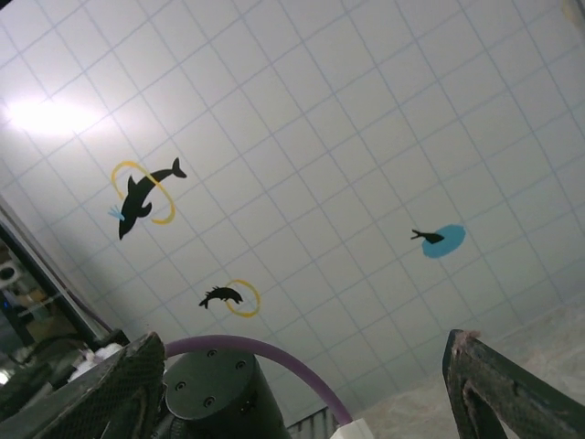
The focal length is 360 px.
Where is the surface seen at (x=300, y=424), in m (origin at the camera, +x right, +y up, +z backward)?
(0.009, -0.419, -0.727)

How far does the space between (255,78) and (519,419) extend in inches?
24.37

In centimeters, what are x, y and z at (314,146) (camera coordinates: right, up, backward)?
(3.3, 12.8, -62.7)

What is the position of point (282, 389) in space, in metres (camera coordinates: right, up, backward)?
(-0.026, -0.342, -0.721)

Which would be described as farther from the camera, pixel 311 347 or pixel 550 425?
pixel 311 347

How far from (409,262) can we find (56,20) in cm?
74.3

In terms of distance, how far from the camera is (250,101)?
614 millimetres

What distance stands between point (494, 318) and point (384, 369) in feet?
0.769

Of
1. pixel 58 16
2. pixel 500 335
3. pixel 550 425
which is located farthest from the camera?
pixel 500 335

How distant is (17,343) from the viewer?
0.480m

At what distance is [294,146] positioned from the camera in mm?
628

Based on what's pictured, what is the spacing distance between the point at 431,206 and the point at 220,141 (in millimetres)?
394

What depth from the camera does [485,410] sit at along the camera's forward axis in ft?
0.263

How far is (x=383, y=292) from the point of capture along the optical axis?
0.676 m

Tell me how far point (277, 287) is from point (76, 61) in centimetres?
53.1

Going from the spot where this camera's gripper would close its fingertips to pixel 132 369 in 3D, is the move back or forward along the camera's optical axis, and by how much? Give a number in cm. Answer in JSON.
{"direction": "back", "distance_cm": 1.7}

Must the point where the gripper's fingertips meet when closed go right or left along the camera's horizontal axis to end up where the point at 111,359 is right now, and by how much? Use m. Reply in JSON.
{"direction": "left", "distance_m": 0.041}

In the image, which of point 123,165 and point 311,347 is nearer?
point 123,165

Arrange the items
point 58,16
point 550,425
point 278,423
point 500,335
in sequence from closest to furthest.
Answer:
point 550,425, point 278,423, point 58,16, point 500,335

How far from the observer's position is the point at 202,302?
2.266ft

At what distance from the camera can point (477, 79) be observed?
597 millimetres

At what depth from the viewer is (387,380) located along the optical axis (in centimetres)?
71.2

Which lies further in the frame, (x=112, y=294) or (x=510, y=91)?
(x=112, y=294)

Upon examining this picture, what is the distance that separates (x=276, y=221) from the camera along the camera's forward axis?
65.6cm

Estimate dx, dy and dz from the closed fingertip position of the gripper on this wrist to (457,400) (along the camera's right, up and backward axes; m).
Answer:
(0.037, -0.009, 0.008)

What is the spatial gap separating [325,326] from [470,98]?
0.484 metres

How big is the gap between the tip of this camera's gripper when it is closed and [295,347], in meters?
0.645
